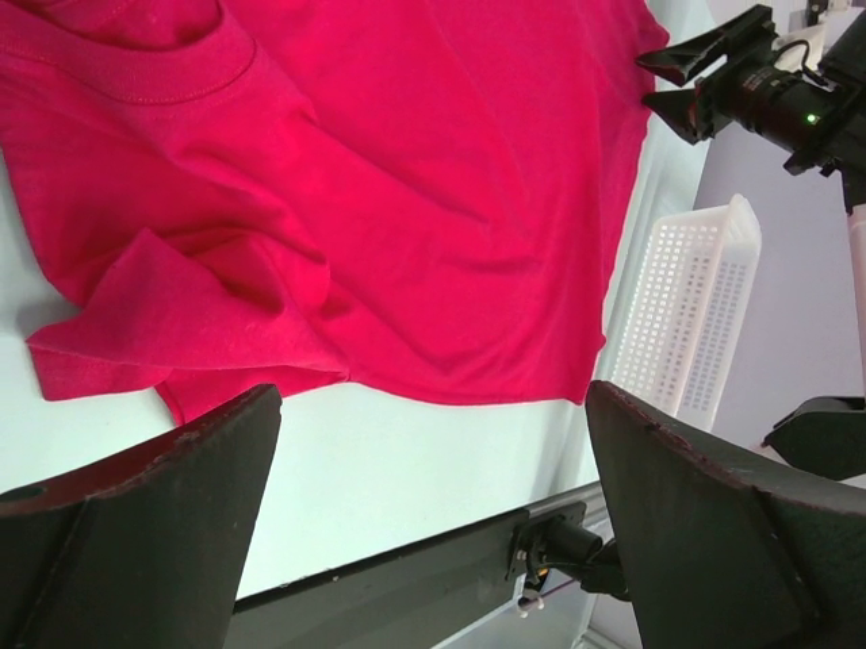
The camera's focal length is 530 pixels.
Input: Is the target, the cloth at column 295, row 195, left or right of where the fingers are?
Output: left
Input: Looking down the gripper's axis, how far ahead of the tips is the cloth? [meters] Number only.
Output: 0.168
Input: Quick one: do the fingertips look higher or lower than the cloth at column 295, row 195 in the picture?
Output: lower
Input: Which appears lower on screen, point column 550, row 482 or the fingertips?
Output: point column 550, row 482
